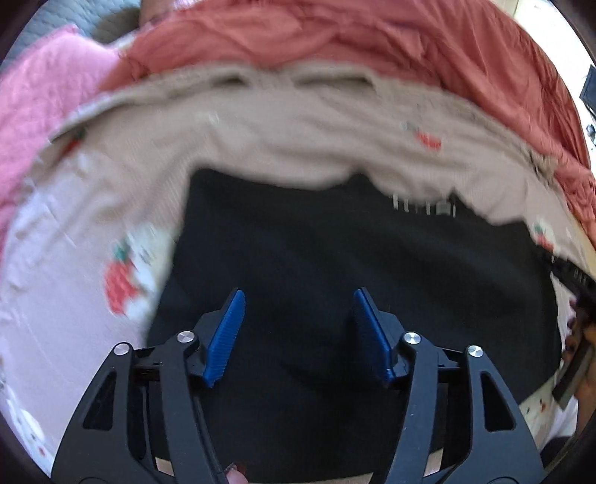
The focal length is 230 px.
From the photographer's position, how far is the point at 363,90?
0.330 metres

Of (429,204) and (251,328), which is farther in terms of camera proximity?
(429,204)

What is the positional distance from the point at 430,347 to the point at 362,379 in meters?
0.063

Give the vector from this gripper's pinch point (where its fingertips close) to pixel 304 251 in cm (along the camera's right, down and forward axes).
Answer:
(0.5, -2.6, 1.8)

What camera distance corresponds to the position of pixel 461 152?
284mm

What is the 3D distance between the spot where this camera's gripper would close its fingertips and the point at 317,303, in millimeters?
13

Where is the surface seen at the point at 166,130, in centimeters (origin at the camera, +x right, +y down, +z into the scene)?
(-17.4, -14.3, 24.6)

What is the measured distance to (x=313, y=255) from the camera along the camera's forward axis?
0.486 feet

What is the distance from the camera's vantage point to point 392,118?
11.70 inches

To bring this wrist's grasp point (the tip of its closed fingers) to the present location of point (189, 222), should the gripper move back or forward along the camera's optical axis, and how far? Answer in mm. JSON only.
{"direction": "forward", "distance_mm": 24}

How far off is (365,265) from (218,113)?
0.881 ft

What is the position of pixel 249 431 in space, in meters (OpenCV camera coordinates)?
(-0.026, 0.105, 0.089)

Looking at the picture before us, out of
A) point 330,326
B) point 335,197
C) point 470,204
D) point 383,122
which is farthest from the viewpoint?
point 383,122

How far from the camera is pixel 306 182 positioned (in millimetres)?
218

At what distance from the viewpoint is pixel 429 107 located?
34.1cm

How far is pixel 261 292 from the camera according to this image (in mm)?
136

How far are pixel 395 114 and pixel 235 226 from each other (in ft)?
1.054

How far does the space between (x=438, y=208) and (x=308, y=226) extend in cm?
14.5

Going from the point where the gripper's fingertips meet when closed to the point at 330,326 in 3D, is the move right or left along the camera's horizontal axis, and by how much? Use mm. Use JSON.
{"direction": "right", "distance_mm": 19}

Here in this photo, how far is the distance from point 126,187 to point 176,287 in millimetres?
148

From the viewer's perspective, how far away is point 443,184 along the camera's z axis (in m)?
0.240

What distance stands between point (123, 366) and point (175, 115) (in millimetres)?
326

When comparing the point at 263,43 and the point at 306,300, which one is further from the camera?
the point at 263,43

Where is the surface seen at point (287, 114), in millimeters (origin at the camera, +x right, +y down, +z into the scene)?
(-13, -162, 272)

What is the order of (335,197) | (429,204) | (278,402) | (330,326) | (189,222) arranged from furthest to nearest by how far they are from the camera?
(429,204) → (335,197) → (189,222) → (330,326) → (278,402)

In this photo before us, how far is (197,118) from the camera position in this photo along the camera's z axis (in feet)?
0.842

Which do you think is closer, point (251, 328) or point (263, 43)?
point (251, 328)
